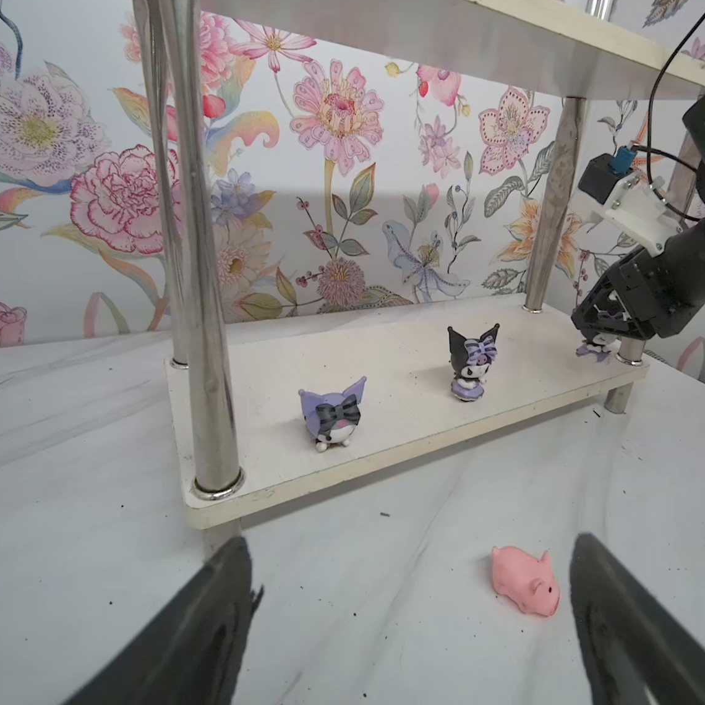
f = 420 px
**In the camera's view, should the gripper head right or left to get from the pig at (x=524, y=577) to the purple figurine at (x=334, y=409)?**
left

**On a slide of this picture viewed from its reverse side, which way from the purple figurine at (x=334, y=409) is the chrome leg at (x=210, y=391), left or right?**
right

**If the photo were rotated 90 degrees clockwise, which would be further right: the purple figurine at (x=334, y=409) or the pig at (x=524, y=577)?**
the purple figurine

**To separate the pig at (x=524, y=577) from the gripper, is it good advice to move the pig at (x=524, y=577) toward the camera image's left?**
no

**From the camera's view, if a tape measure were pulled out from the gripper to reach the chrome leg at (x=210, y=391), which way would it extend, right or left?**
left

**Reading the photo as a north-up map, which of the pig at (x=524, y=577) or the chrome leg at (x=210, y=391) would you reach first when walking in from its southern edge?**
the pig

